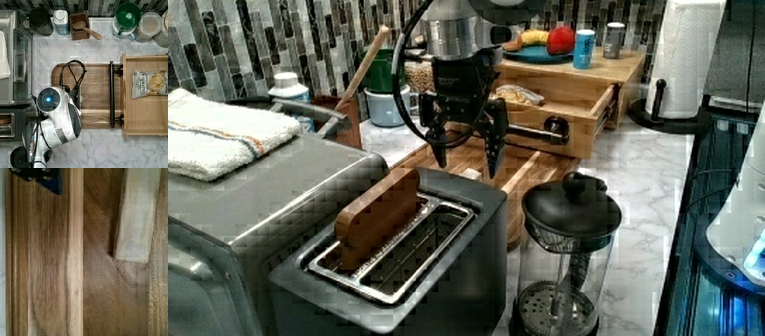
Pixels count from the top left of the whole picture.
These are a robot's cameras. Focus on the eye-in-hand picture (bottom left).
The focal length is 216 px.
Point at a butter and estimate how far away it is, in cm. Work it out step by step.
Position in the image: (136, 213)
Edges: (119, 211), (154, 216)
Size in pixels = sqrt((154 - 119)^2 + (216 - 211)^2) = 35 px
Real size: about 3.5 cm
Distance = focal length * real size / size in pixels = 216 * 3.5 / 35 = 21.6 cm
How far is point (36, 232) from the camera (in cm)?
25.0
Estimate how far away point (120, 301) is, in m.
0.245
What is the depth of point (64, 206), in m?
0.246
